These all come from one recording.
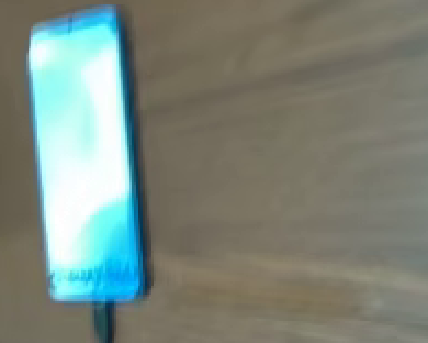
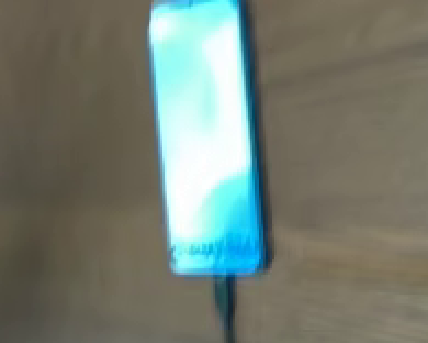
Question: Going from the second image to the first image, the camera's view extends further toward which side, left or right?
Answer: right

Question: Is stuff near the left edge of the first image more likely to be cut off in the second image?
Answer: no

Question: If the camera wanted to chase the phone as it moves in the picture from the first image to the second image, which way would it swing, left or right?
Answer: right

